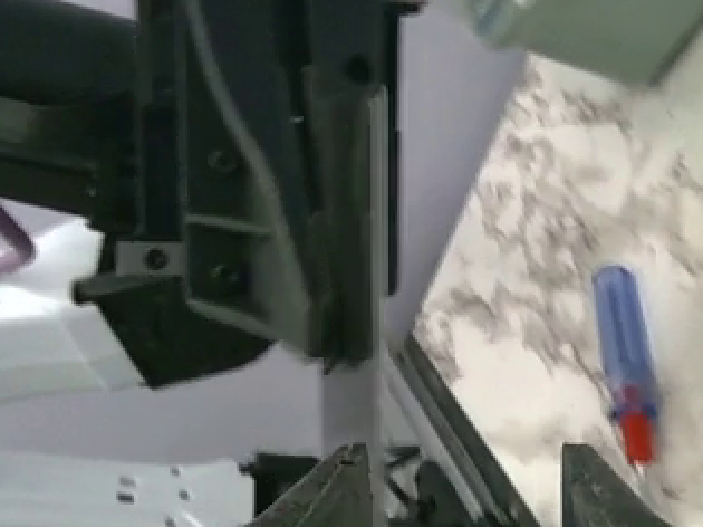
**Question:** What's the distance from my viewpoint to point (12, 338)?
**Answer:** 367 mm

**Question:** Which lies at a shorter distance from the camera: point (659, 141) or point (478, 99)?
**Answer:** Point (659, 141)

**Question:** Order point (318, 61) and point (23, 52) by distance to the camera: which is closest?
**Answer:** Point (318, 61)

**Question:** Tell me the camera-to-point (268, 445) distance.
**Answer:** 826 mm

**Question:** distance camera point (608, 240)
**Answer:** 507 mm

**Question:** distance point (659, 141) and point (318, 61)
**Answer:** 325 mm

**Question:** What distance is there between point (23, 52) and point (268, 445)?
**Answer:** 575 mm

